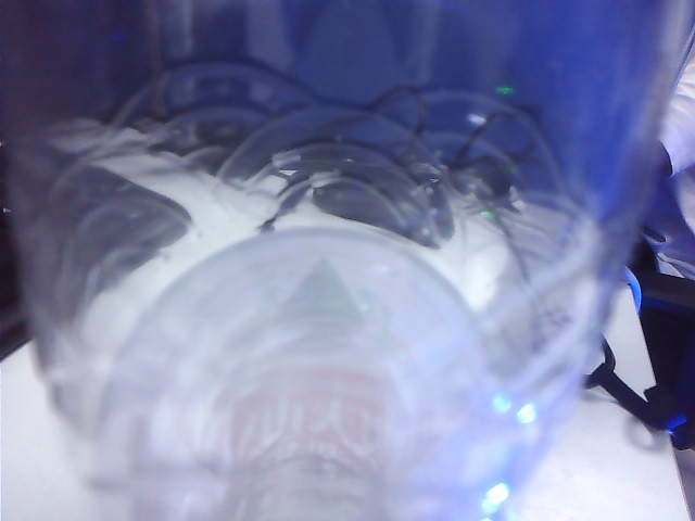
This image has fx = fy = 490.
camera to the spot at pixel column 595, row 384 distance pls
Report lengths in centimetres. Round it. Approximately 26 centimetres
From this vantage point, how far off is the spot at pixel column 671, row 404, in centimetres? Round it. Approximately 24 centimetres
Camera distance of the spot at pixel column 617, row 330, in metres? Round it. Approximately 0.30 metres
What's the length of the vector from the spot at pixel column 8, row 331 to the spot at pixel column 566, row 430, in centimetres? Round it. Approximately 26 centimetres
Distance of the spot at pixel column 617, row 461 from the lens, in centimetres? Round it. Approximately 23 centimetres
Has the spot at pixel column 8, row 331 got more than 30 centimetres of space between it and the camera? Nope
